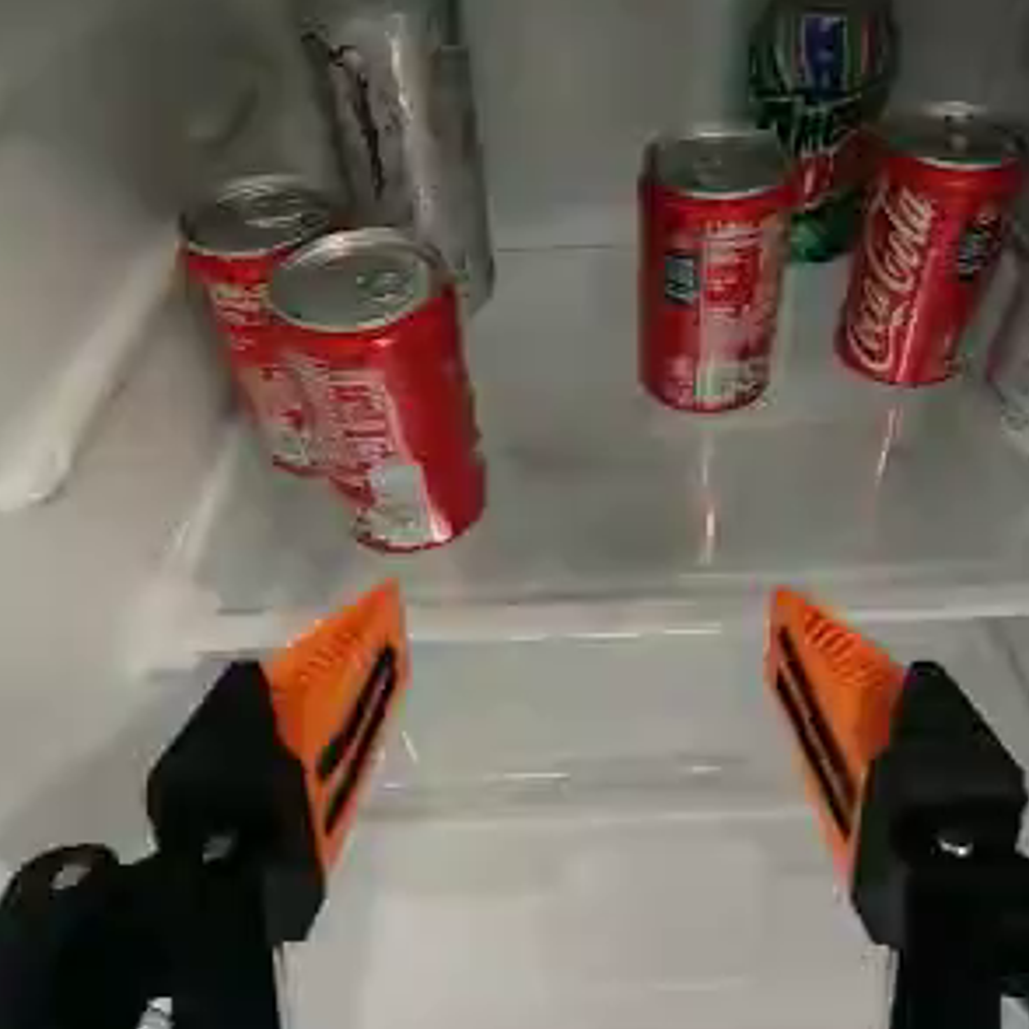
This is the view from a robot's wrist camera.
**Which way does the red can @ (946, 159) slide in the picture if it's pulled away from the tall silver can @ (379, 1), right or left?**
Right.

**Suppose a robot labels objects in order along a horizontal pass, and the tall silver can @ (379, 1) gets a later label than the red can @ (946, 159). Did it start at the left or right?**
Right.

**To push the dark green-and-red can @ (820, 43) off the nearer of the photo's left and right edges, which side of it do I poke, right or left?**
Left.

**If the robot grabbed at the view's centre and missed the dark green-and-red can @ (820, 43), on which side of the dark green-and-red can @ (820, 43) did that attempt land, left or right?**
Left.

**Tearing strips off a print of this image starting at its bottom, which of the tall silver can @ (379, 1) or the red can @ (946, 159) is torn away first?**
The red can.

**With y growing downward, would a filter keeping objects whose y is smaller than the y of the red can @ (946, 159) keep the tall silver can @ (379, 1)?**
Yes.

